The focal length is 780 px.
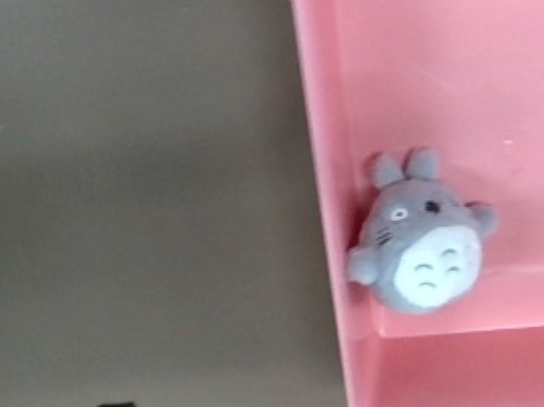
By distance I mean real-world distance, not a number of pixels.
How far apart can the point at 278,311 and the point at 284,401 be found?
3.27 inches

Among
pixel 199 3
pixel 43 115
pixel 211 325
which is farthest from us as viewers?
pixel 211 325

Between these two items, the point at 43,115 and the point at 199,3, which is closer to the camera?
the point at 199,3

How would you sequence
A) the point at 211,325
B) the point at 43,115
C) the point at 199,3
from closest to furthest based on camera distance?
the point at 199,3 < the point at 43,115 < the point at 211,325

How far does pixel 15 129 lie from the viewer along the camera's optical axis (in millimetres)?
581

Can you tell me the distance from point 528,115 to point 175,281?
289mm

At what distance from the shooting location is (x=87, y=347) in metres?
0.65

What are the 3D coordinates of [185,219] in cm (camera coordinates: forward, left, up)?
(58.9, 6.0, -1.1)

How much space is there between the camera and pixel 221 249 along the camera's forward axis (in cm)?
59.5

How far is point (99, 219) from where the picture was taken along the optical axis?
0.60m

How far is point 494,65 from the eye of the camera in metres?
0.50

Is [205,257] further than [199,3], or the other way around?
[205,257]

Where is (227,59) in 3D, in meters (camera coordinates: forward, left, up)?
(0.533, 0.029, 0.098)

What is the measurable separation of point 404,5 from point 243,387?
32.9 centimetres

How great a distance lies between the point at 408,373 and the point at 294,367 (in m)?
0.10

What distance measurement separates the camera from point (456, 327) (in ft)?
1.95

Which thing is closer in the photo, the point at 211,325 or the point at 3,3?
the point at 3,3

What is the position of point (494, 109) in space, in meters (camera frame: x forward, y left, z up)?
(0.517, -0.153, 0.064)

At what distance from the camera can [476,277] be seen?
1.700 ft

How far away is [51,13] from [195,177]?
14.6 cm

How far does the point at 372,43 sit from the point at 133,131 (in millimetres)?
179

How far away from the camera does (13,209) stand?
608mm

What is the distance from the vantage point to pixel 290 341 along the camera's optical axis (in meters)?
0.62
